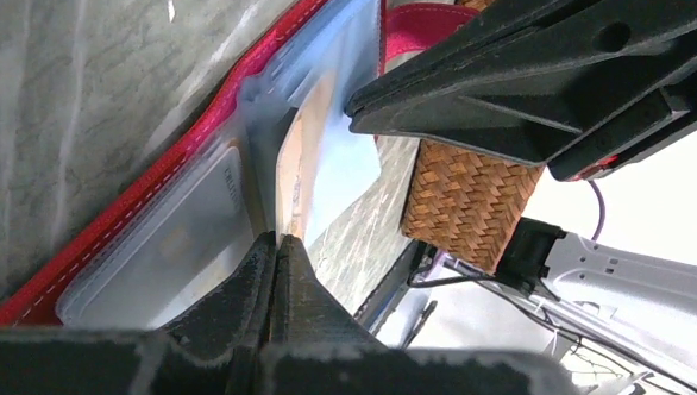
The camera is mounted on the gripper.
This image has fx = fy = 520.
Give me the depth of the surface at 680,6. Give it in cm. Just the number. 13.8
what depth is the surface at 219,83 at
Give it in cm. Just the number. 12.7
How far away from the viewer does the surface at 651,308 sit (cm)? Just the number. 49.7
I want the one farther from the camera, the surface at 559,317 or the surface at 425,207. surface at 559,317
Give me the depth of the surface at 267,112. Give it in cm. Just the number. 13.9
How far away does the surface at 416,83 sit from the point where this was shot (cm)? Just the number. 16.8
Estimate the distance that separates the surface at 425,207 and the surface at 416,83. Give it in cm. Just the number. 24.2
